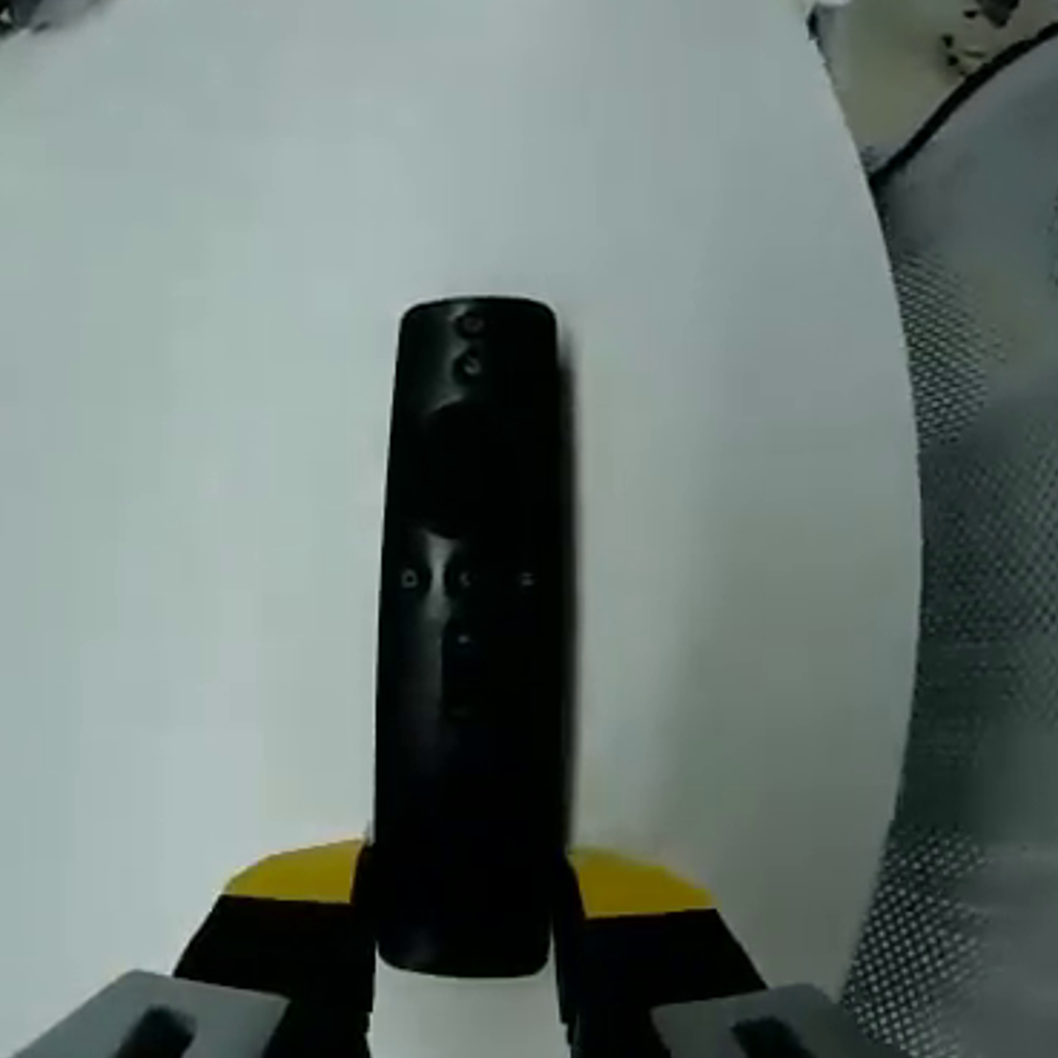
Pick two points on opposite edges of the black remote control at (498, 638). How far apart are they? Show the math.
Actual span ≈ 3.4 cm
Endpoints: (381, 632), (570, 642)
Span in the image = sqrt((570 - 381)^2 + (642 - 632)^2) = 189 px
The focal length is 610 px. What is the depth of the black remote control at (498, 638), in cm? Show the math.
Distance = focal length * actual span / span in the image = 610 * 3.4 / 189 = 11.0 cm
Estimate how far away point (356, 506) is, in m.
0.139
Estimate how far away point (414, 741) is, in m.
0.103
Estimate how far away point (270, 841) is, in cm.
12.4
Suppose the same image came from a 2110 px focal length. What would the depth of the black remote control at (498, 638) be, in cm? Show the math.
Distance = focal length * actual span / span in the image = 2110 * 3.4 / 189 = 38.0 cm
